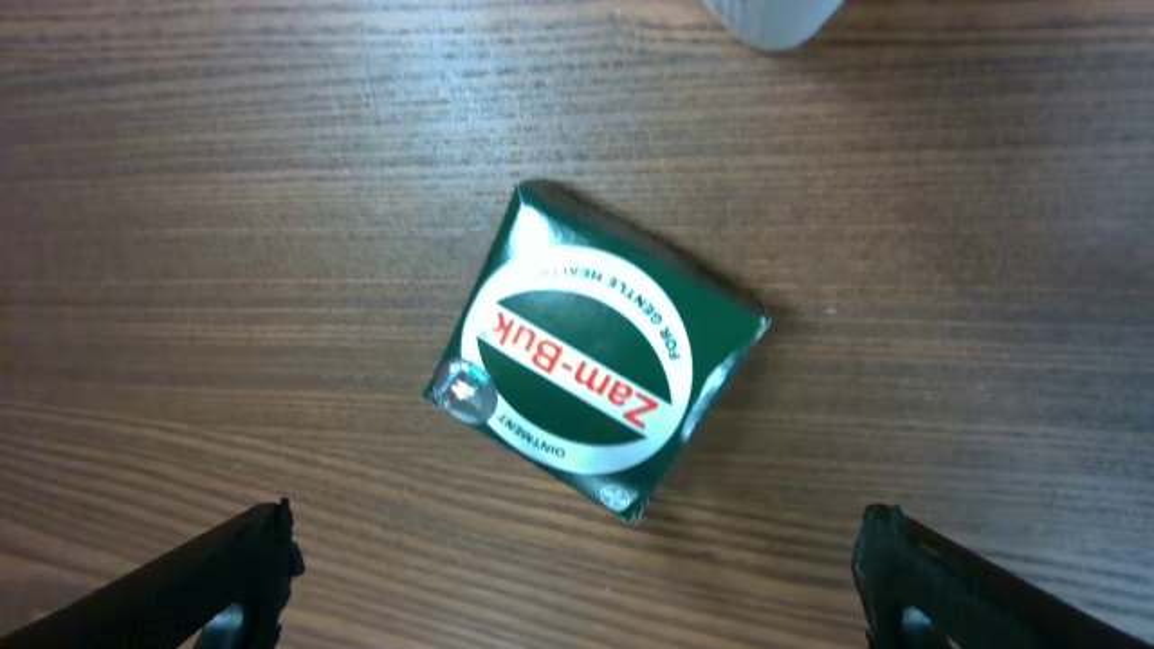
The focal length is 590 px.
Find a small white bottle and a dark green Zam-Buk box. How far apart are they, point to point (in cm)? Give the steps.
Small white bottle: pixel (776, 26), depth ≈ 13.2 cm
Dark green Zam-Buk box: pixel (603, 341), depth ≈ 13.3 cm
Difference across the image ≈ 8.2 cm
Depth difference = 13.3 − 13.2 = 0.1 cm
Total distance = √(difference across the image² + depth difference²) = √(8.2² + 0.1²) = 8.2 cm
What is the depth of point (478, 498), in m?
0.186
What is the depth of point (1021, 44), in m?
0.123
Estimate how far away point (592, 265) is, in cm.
13.0
